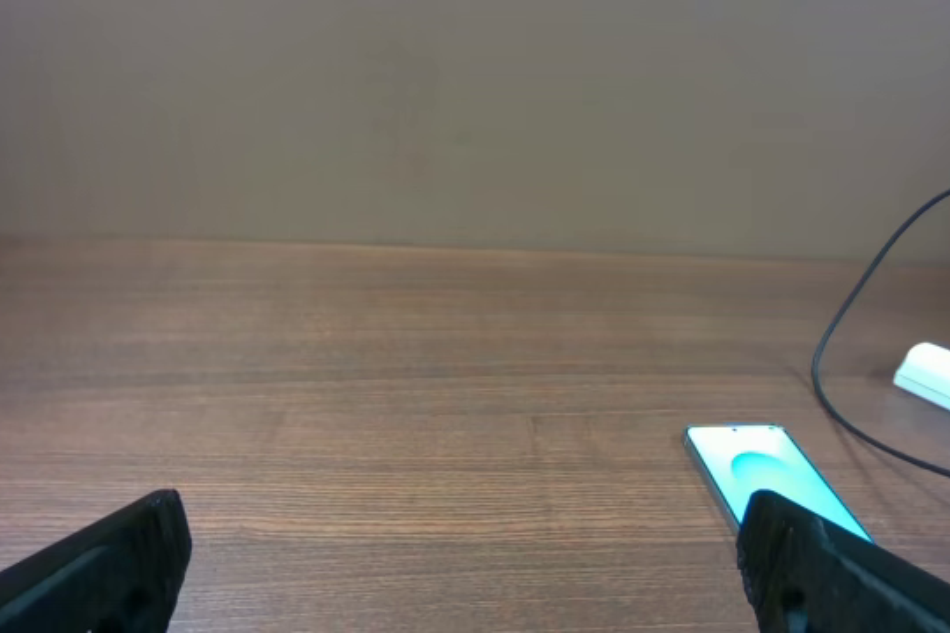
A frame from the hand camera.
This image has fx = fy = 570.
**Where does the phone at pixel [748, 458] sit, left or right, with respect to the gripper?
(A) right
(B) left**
(A) right

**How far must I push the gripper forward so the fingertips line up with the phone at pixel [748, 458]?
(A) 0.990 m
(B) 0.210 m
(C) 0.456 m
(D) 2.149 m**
(B) 0.210 m

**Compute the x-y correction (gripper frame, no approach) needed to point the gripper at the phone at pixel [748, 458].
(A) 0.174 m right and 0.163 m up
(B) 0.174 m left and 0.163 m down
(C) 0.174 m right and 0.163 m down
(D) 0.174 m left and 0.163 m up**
(C) 0.174 m right and 0.163 m down

